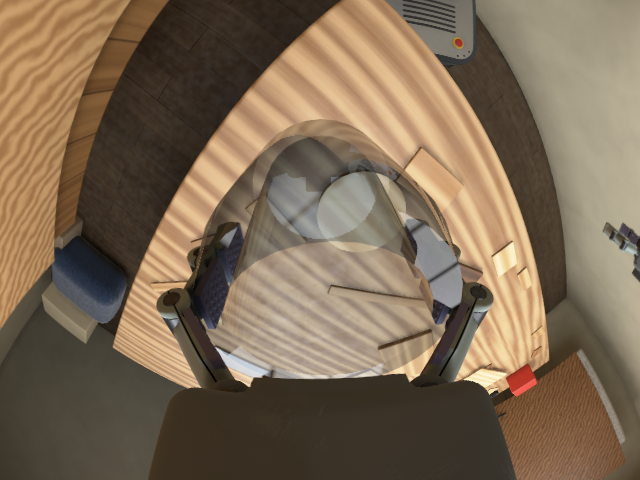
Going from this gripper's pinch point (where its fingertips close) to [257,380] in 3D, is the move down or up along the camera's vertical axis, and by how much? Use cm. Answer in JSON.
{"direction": "down", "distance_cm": 3.2}

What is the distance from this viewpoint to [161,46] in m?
0.750

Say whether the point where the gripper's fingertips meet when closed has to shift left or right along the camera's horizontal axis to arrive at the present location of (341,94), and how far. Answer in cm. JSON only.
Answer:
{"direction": "right", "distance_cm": 3.2}

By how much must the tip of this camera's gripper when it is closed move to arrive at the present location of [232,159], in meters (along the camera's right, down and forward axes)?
(-0.155, -0.142, 0.266)

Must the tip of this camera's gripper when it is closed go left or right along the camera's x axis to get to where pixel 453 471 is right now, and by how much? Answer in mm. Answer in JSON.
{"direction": "right", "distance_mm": 22}

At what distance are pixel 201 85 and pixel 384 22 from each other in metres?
0.944

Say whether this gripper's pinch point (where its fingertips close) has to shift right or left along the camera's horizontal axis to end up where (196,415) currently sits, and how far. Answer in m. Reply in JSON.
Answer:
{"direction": "left", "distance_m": 0.027}

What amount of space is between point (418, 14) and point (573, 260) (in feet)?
7.588

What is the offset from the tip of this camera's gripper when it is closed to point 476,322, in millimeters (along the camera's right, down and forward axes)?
(59, 31, -58)

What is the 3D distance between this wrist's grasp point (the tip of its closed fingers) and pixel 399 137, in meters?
0.338

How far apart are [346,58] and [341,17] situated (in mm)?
73

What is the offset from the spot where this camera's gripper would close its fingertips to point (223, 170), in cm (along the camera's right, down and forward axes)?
(-17.5, -12.5, 27.6)

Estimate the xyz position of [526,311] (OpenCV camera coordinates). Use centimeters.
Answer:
(80.6, 27.9, 72.0)

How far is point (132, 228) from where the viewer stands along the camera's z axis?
1.273 metres

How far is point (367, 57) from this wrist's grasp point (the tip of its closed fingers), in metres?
0.347

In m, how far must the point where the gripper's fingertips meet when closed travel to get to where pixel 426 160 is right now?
0.359

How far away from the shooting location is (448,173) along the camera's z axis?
0.422 m

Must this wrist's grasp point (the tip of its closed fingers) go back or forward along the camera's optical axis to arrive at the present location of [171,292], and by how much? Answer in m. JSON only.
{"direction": "back", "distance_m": 0.053}

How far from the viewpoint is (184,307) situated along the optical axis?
83 mm

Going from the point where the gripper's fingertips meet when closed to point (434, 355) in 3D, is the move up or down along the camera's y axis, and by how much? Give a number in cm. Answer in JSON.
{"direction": "down", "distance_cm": 3.5}
